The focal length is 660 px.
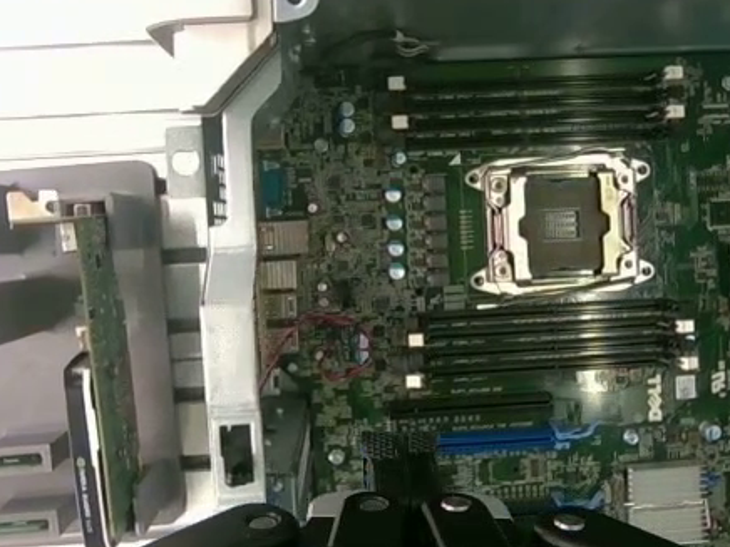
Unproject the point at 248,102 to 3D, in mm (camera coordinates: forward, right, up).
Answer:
(222, -39, 58)

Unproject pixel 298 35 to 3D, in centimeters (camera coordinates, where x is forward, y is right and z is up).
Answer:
(27.8, -2.8, 10.2)

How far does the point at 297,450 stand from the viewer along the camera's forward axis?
28.9cm

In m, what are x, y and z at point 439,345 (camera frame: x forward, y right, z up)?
(0.361, 0.041, -0.039)

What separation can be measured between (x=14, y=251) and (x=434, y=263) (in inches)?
9.02

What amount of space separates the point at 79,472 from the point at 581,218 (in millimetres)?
282

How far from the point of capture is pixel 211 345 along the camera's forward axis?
21.1 centimetres

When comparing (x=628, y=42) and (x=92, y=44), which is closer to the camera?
(x=628, y=42)

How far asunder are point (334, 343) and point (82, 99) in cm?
19.9

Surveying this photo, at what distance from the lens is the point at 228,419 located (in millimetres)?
213

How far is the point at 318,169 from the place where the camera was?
0.356 m

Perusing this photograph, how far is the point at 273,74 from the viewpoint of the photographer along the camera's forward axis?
22.1 centimetres

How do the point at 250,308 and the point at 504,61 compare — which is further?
the point at 504,61

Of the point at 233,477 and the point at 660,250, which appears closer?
the point at 233,477

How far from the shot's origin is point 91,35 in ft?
1.214

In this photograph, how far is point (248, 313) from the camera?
0.688 feet

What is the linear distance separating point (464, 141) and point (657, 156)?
0.354 ft

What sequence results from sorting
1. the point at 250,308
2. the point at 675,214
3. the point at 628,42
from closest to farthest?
the point at 250,308 < the point at 628,42 < the point at 675,214

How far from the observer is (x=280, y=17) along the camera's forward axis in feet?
0.682

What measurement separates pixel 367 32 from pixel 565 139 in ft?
0.433

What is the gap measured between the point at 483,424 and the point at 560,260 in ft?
0.328

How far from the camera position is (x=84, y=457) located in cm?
30.2

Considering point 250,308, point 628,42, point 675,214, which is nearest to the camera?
point 250,308
